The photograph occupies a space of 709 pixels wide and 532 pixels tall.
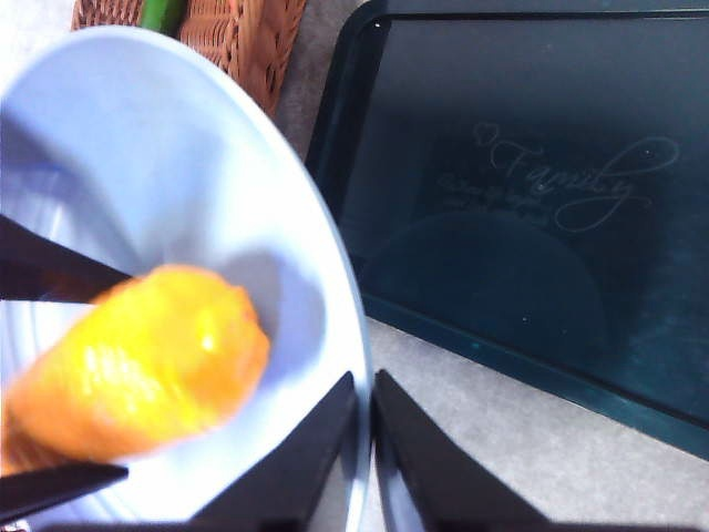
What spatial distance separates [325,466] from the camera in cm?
7.7

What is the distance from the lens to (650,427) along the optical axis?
7.16 inches

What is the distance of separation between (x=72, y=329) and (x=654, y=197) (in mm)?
202

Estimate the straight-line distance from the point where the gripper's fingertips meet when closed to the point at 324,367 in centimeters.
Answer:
1.5

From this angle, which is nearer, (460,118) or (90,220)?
(90,220)

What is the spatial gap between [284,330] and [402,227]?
12.6cm

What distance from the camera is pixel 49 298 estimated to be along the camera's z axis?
152 millimetres

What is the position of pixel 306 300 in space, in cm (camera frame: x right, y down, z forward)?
(-1.5, 1.0, 13.5)

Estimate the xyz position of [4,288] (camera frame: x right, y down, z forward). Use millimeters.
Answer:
(-100, 7, 140)

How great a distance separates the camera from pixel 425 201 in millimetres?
247

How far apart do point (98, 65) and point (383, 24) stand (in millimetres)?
176

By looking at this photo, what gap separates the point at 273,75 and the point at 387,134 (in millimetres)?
84

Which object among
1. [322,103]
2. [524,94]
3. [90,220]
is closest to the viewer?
[90,220]

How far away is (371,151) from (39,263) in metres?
0.173

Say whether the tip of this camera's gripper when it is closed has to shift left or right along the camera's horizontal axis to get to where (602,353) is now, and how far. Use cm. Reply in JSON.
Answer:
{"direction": "right", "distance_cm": 9.2}

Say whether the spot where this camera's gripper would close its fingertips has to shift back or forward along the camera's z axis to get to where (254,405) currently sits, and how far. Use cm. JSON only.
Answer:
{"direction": "forward", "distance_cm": 2.6}

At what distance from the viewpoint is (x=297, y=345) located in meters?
0.138

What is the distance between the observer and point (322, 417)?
9.4cm

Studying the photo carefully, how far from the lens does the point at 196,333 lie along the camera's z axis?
0.428ft

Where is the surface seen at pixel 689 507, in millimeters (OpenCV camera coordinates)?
(115, 86, 176)

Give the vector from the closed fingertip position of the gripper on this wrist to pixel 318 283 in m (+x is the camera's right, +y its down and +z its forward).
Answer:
(-0.013, -0.025, 0.008)

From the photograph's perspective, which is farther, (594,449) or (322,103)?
(322,103)

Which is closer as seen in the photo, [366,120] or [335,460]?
[335,460]

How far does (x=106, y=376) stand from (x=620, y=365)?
0.574ft

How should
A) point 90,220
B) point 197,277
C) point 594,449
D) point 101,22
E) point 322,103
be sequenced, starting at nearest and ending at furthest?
point 197,277, point 90,220, point 594,449, point 322,103, point 101,22

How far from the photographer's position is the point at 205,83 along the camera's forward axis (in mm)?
126

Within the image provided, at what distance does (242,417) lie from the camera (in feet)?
0.495
